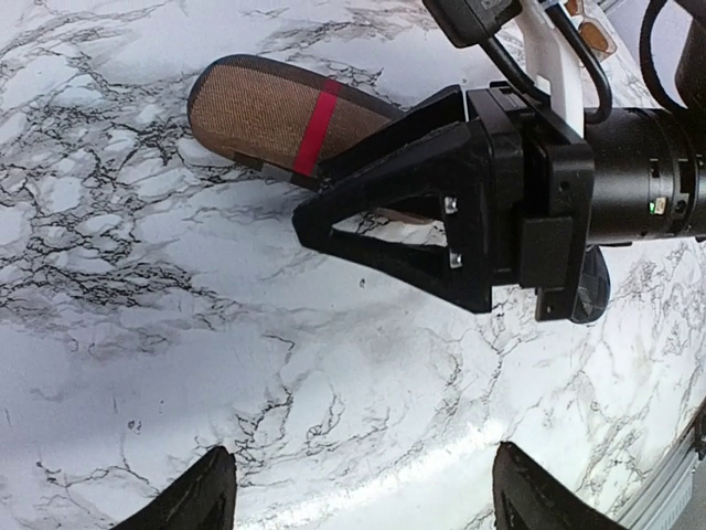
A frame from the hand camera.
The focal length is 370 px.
Between the surface at (488, 387) and the surface at (82, 378), the one that comes first in depth is the surface at (82, 378).
The picture puts the surface at (578, 485) at a depth of 23 cm.
The 3D distance between the surface at (487, 261) and the surface at (578, 485) comes to 25 cm.
The distance between the lens and the surface at (487, 261) is 12 cm.
